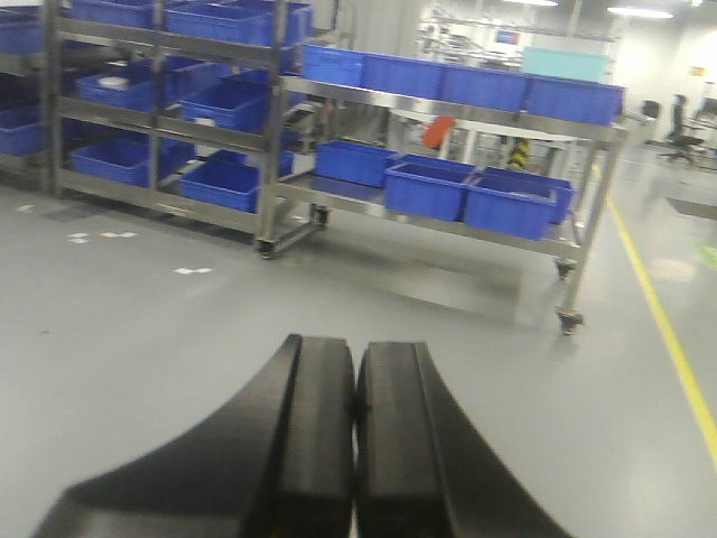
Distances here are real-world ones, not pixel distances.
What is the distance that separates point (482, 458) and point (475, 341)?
2161mm

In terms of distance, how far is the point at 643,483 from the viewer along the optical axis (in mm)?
1530

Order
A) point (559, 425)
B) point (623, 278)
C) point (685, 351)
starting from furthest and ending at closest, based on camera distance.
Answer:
point (623, 278)
point (685, 351)
point (559, 425)

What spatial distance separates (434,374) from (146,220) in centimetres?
298.4

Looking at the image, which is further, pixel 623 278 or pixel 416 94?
pixel 623 278

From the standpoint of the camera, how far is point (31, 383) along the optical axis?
5.214 feet

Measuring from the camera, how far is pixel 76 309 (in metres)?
1.990

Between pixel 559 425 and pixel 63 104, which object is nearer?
pixel 559 425

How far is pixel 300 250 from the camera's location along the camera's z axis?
109.16 inches

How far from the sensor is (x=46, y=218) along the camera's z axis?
8.978 ft

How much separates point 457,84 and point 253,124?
98.7cm

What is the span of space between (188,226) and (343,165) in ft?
2.863

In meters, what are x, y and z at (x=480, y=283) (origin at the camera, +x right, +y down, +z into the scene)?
(0.651, 0.187, 2.677)

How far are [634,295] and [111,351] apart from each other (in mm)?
2394

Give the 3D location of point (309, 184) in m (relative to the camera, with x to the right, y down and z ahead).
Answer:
(-0.166, -0.280, 2.578)

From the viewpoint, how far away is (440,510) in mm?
68

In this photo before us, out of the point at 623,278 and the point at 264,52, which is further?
the point at 623,278

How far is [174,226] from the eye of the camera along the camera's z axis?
285.6cm

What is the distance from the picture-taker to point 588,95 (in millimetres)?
2123

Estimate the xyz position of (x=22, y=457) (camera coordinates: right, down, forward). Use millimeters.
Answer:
(-773, 513, 1335)

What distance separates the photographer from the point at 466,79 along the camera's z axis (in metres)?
2.216

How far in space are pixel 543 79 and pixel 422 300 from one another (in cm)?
102.1

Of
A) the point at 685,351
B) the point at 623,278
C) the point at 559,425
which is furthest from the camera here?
the point at 623,278
